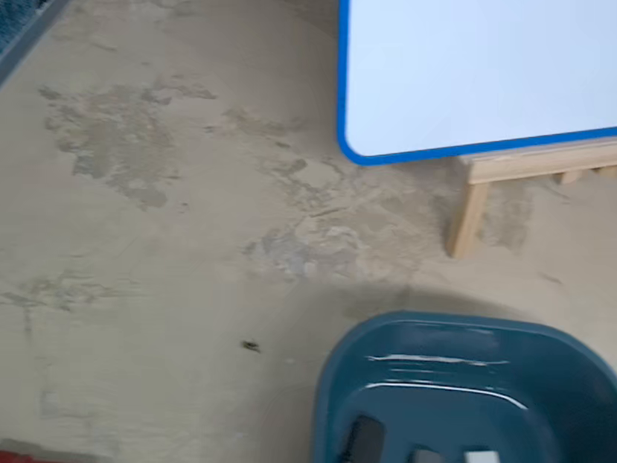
pixel (614, 205) z-depth ... 40 centimetres
pixel (341, 129) z-depth ... 28 centimetres
pixel (593, 179) z-depth ... 41 centimetres
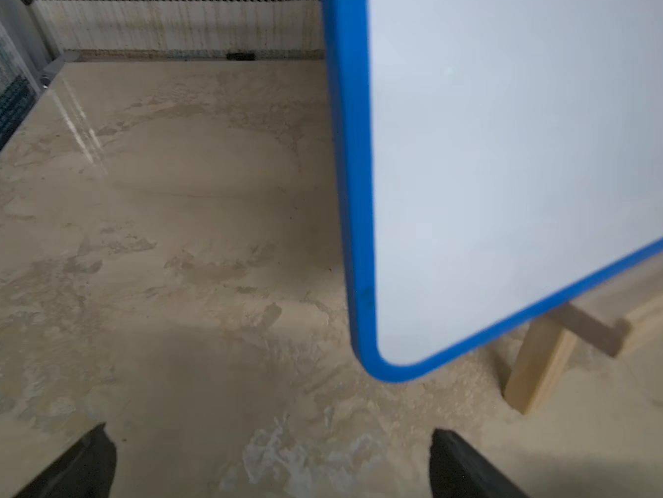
pixel (354, 203) z-depth ... 7 centimetres
pixel (216, 430) z-depth ... 15 centimetres
pixel (84, 473) z-depth ... 7 centimetres
